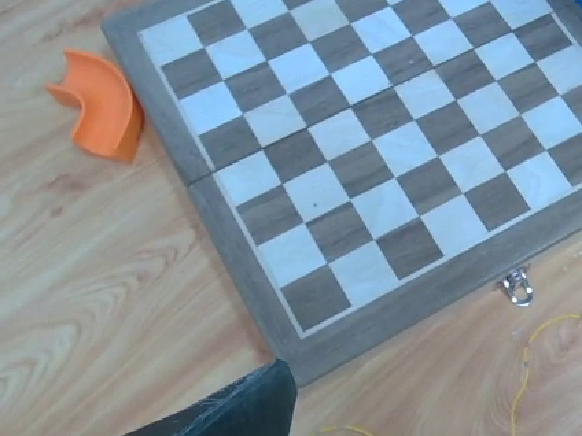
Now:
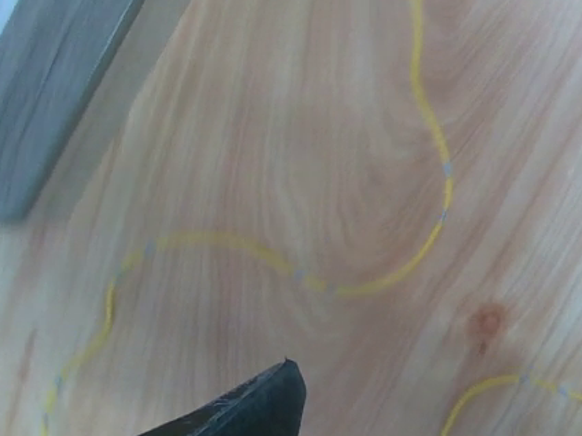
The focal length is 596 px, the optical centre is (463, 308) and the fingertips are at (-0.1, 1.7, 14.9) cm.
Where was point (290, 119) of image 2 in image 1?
[440, 398]
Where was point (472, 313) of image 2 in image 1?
out of view
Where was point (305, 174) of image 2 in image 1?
[435, 426]
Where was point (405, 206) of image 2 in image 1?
out of view
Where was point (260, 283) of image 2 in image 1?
out of view
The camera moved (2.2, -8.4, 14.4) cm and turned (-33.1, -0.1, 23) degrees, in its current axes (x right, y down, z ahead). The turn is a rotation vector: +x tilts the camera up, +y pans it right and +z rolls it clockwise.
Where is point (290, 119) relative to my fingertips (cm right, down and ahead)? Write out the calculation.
Same point in image 1: (440, 398)
Lens distortion: small
Without the rotation = (440, 398) rotated by (33.1, 0.1, -23) degrees = (405, 49)
Parallax in x = 405 - 290 = 115 px
Pixels from centre = 405 - 463 = -58 px
Depth = (focal length * move right - pixels from centre * move ahead) / parallax = (596 * 2.2 - (-58) * 14.4) / 115 = (1311.2 - (-835.2)) / 115 = 2146.4 / 115 = 18.7 cm
Right of the camera = (x - centre x) * depth / focal length = (290 - 463) * 18.7 / 596 = -5.4 cm
Down from the camera = (y - centre y) * depth / focal length = (119 - 308) * 18.7 / 596 = -5.9 cm
Offset = (right, down, depth) - fingertips = (-5.4, -5.9, 18.7) - (-0.1, 1.7, 14.9) = (-5.3, -7.6, 3.8) cm
Is that point where the fingertips would close? no
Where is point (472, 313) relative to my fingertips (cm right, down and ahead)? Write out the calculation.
Same point in image 1: out of view, so can't triangulate
Estimated depth ≈ 20.0 cm
Right of the camera = (x - centre x) * depth / focal length = (472 - 463) * 20.0 / 596 = 0.3 cm
Down from the camera = (y - centre y) * depth / focal length = (313 - 308) * 20.0 / 596 = 0.2 cm
Offset = (right, down, depth) - fingertips = (0.3, 0.2, 20.0) - (-0.1, 1.7, 14.9) = (0.4, -1.5, 5.1) cm
Is that point where the fingertips would close? no
